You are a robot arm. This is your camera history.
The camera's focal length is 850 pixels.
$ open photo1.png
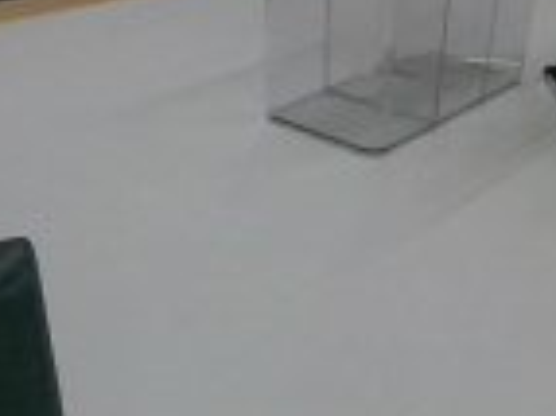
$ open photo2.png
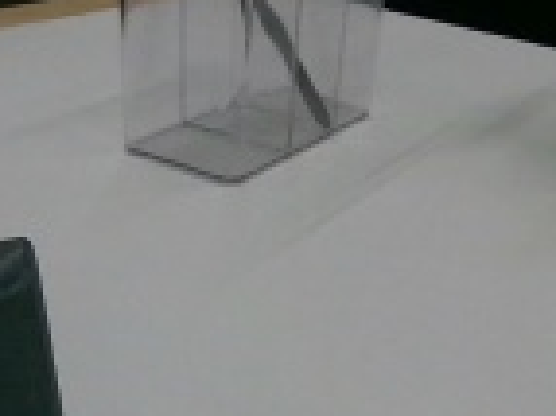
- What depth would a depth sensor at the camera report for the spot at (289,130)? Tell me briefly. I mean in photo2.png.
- Approximately 39.0 cm.
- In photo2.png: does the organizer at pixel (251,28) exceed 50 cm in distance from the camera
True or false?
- false
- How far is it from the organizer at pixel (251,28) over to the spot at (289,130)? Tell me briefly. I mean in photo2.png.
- They're about 5.5 cm apart.
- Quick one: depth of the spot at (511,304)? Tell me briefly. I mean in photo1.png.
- It's about 24.8 cm away.
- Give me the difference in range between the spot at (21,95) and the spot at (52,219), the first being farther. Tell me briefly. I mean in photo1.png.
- I'd say 10.1 cm.
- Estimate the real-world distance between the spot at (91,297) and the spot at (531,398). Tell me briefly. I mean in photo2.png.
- 14.1 cm
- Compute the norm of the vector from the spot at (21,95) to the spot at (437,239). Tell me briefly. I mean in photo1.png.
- roughly 20.6 cm
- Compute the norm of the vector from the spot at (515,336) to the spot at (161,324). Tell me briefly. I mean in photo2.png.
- Approximately 11.3 cm.
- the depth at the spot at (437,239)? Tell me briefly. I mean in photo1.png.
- Roughly 28.3 cm.
